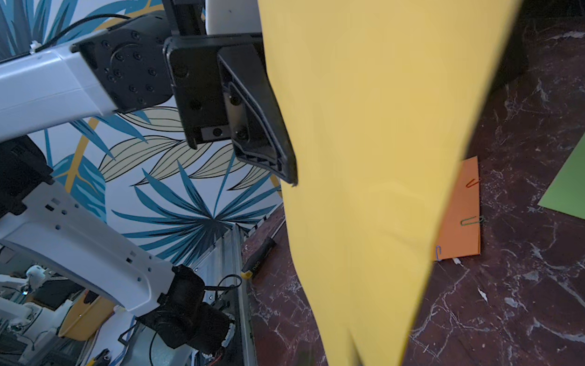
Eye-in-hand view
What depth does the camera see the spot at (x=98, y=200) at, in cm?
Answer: Its depth is about 76.5 centimetres.
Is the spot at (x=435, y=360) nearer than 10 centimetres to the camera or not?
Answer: no
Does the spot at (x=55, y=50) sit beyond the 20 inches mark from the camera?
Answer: no
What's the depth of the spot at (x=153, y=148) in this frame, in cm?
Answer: The depth is 74.2 centimetres.
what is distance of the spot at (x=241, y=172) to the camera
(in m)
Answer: Approximately 0.800 metres.
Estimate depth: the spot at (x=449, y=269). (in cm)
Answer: Around 34.5 centimetres.
